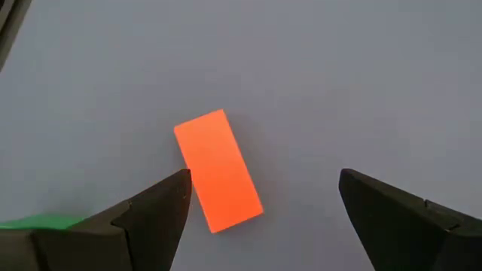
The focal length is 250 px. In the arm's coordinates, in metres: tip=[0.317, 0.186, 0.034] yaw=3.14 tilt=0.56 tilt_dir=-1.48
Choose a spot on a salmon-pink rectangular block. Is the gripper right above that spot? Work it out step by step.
Salmon-pink rectangular block: at (219, 171)
Going straight down, the gripper lands at: (262, 180)
Error right in the image ≈ -0.023 m
Error up in the image ≈ 0.004 m
Image right, in the arm's axes = (cos(yaw), sin(yaw)) = (cos(3.14), sin(3.14)) = (-1.000, 0.002)
Image up, in the arm's axes = (-sin(yaw), cos(yaw)) = (-0.002, -1.000)
Move = error right × image right + error up × image up = -0.023 × (-1.000, 0.002) + 0.004 × (-0.002, -1.000) = (0.023, -0.004) m
Target = tip + move = (0.317, 0.186) + (0.023, -0.004) = (0.340, 0.182) m
Length of the move = √(0.023² + (-0.004)²) = 0.023 m
Lined up (within 0.02 m)? 0.023 ≥ 0.02, so no
